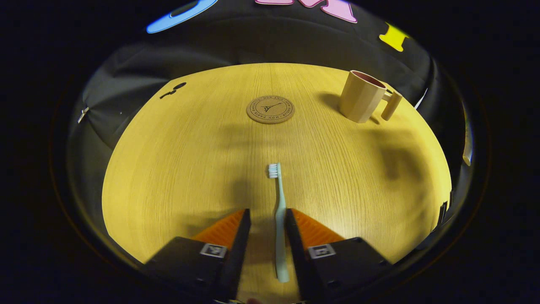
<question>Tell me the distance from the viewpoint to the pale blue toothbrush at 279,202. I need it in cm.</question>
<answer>about 15.1 centimetres</answer>
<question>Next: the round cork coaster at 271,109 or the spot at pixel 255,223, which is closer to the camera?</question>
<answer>the spot at pixel 255,223</answer>
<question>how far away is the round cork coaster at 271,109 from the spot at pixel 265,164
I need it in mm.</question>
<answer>about 129 millimetres</answer>
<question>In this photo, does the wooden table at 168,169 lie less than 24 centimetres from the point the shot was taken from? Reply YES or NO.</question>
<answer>YES</answer>
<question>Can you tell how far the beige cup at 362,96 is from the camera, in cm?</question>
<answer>about 18.4 centimetres</answer>
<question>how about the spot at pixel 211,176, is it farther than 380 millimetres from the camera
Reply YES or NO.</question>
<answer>NO</answer>
